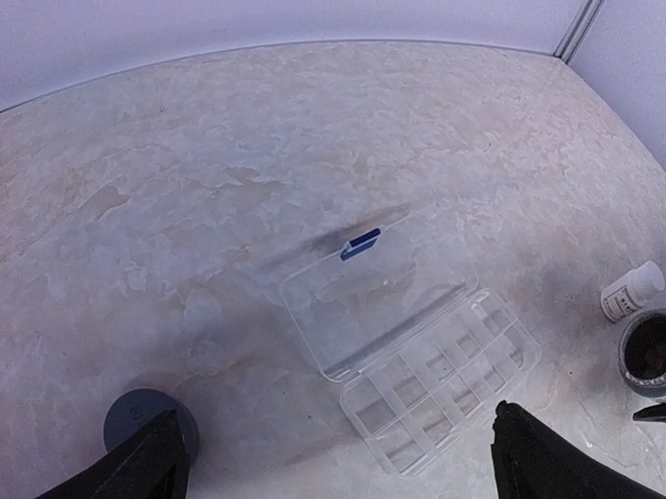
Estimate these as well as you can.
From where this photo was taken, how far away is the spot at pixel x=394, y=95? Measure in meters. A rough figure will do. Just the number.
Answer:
0.37
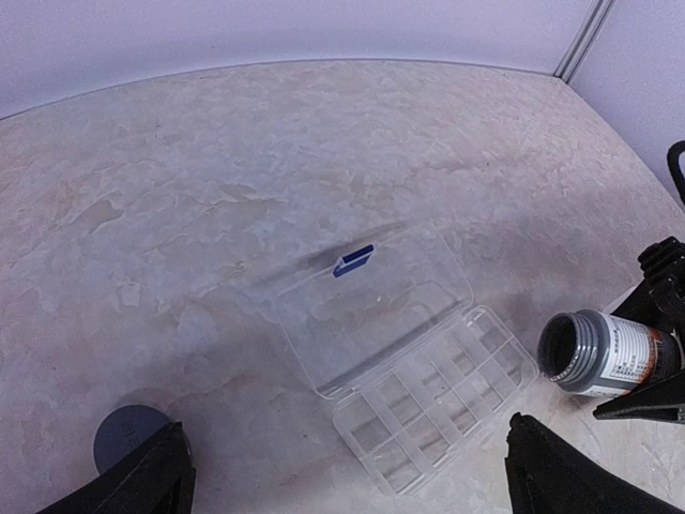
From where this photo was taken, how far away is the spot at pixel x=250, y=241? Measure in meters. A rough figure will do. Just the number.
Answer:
0.26
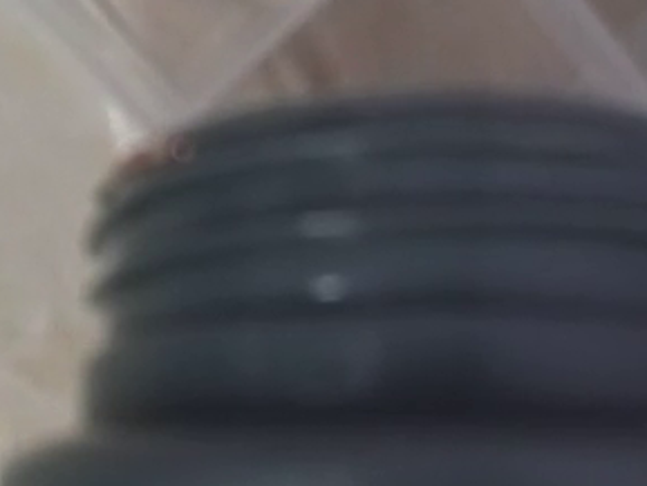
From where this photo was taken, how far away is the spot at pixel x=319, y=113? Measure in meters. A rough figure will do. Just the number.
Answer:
0.06
